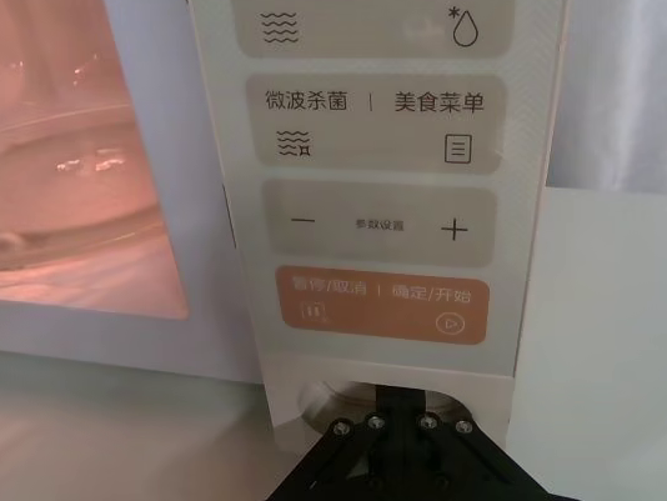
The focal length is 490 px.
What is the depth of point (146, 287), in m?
0.212
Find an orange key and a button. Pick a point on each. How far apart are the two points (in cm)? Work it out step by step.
Orange key: at (381, 310), depth ≈ 13.8 cm
Button: at (336, 400), depth ≈ 16.3 cm
Offset across the image ≈ 3.8 cm
Depth offset = 16.3 − 13.8 = 2.5 cm
Distance = √(offset across the image² + depth offset²) = √(3.8² + 2.5²) = 4.5 cm
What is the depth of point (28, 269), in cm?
22.8
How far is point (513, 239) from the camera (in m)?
0.121
